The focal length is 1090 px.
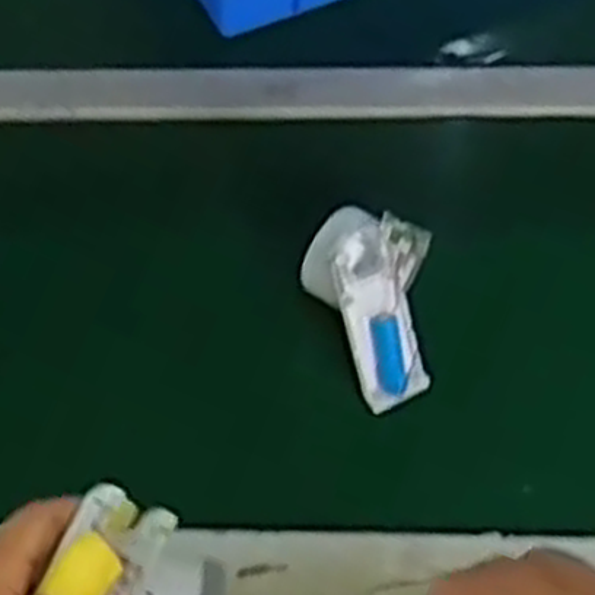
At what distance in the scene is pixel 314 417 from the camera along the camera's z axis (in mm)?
820

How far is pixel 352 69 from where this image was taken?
0.780 m

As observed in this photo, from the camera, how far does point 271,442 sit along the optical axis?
82.5cm

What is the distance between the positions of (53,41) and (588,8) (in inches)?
15.69

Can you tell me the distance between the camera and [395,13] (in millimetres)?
807

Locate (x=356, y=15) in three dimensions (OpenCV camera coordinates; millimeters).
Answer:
(42, -207, 808)

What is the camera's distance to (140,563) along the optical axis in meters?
0.432

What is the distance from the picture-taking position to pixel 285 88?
772 mm

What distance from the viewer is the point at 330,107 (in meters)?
0.764

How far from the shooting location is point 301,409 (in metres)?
0.817

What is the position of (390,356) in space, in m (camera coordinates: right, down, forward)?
(0.052, 0.034, 0.644)

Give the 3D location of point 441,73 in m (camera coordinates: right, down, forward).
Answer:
(0.099, -0.158, 0.787)

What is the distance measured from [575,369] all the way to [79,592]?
1.492 feet

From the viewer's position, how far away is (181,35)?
799 mm

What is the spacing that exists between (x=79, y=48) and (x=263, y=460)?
0.340 meters
